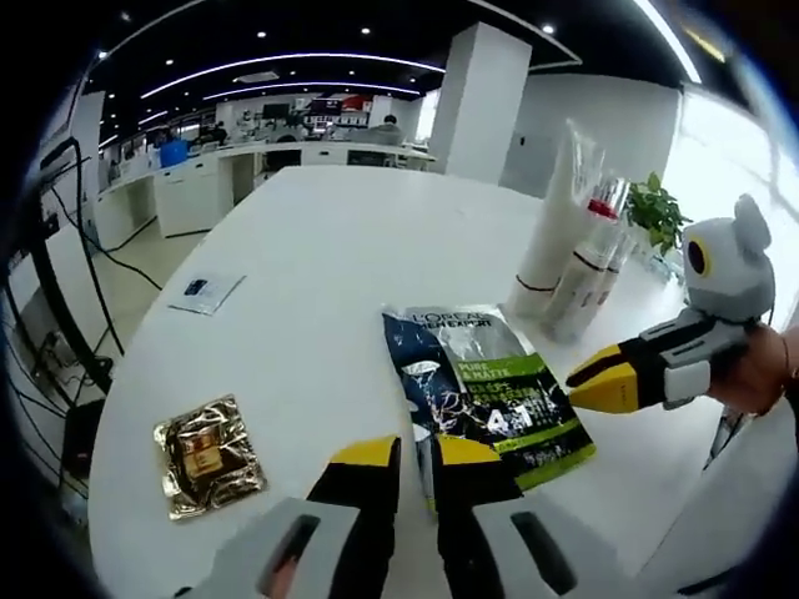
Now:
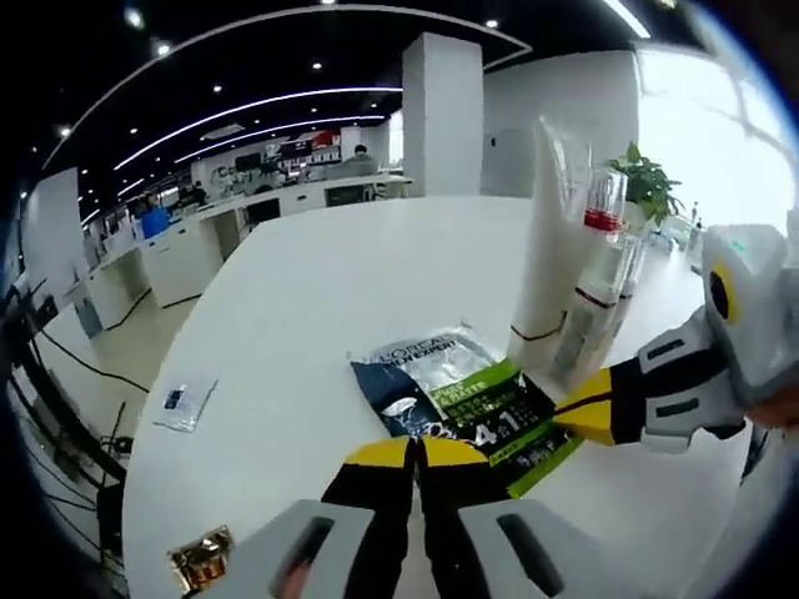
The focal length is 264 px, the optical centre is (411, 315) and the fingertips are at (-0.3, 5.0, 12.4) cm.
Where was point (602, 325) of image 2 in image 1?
[591, 285]
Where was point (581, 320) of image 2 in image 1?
[573, 280]
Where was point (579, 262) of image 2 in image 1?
[580, 236]
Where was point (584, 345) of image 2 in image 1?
[574, 299]
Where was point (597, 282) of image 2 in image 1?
[591, 249]
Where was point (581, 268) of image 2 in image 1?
[580, 240]
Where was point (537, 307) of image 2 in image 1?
[540, 264]
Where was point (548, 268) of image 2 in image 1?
[553, 236]
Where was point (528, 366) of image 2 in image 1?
[524, 313]
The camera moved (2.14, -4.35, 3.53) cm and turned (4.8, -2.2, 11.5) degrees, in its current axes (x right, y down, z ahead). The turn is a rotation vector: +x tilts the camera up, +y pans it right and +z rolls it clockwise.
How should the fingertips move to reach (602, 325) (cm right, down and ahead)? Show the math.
Match in image 1: (591, 285)
Lens distortion: too large to triangulate
Estimated depth ≈ 13.5 cm
Right of the camera ≈ 12.1 cm
Down from the camera ≈ 0.6 cm
From the fingertips = (right, down, depth) − fingertips = (12.1, 0.6, 13.5) − (-0.3, 5.0, 12.4) = (12.4, -4.4, 1.1) cm
Between the fingers? no
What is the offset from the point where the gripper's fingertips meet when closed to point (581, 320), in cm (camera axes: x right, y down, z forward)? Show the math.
Match in image 1: (573, 280)
Lens distortion: too large to triangulate
Estimated depth ≈ 14.4 cm
Right of the camera ≈ 10.9 cm
Down from the camera ≈ 0.3 cm
From the fingertips = (right, down, depth) − fingertips = (10.9, 0.3, 14.4) − (-0.3, 5.0, 12.4) = (11.2, -4.7, 2.0) cm
Between the fingers? no
